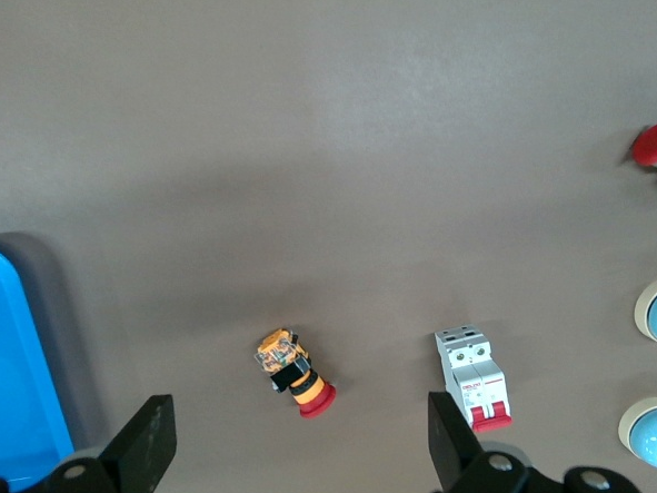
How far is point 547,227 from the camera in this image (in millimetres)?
377

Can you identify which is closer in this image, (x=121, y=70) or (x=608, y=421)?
(x=121, y=70)

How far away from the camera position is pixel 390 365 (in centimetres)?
40.4

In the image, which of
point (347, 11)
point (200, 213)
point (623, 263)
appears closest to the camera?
point (347, 11)

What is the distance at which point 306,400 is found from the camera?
1.228 feet

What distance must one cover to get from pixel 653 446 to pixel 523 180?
28.3 centimetres

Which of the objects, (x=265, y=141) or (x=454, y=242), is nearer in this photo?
(x=265, y=141)

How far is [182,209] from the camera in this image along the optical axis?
0.362 metres

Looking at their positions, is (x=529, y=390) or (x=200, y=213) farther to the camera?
(x=529, y=390)

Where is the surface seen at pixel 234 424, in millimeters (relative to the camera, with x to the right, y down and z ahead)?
(-91, 171, 413)

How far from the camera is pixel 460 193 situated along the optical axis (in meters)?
0.367

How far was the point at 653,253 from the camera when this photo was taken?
386 millimetres

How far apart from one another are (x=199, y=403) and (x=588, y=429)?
0.387 metres

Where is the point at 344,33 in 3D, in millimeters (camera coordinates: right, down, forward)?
(12, -166, 333)

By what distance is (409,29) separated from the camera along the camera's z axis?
334 mm

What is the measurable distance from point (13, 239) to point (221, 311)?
18.4 cm

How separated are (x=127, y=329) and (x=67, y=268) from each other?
7.3cm

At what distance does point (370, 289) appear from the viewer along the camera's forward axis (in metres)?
0.385

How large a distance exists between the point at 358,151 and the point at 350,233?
0.226 ft

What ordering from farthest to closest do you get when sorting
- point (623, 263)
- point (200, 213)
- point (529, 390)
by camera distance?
point (529, 390) > point (623, 263) > point (200, 213)

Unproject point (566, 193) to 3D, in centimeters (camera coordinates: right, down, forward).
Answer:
(20.6, -4.6, 37.0)

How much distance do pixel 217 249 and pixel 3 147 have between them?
0.188 meters

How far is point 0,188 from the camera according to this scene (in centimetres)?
35.1
